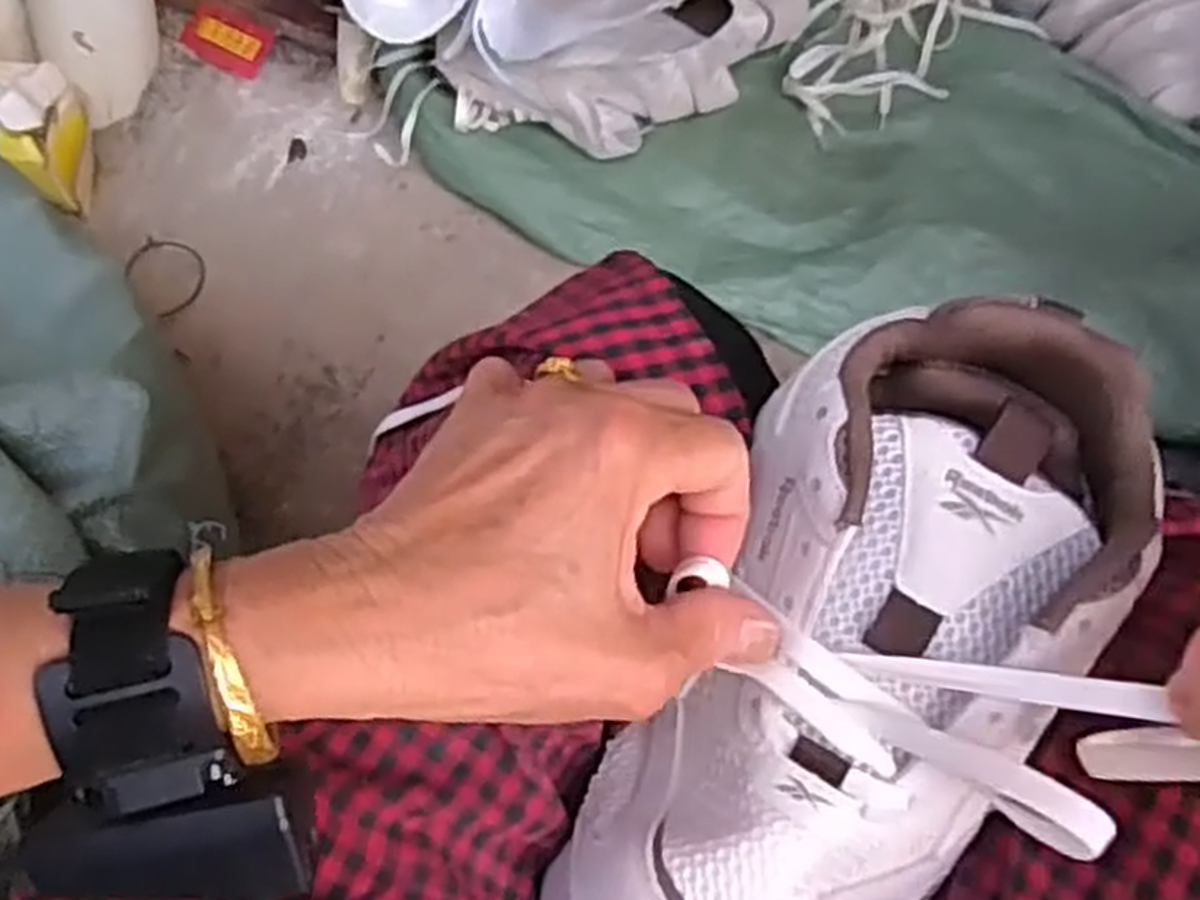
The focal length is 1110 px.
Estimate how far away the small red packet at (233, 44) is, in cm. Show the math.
Edge pixels: (186, 21), (267, 60)
Actual size ≈ 8.5 cm
Apparent size = √((267 - 186)² + (60 - 21)²) = 90 px
Depth = focal length · actual size / apparent size = 1110 · 8.5 / 90 = 104.8 cm
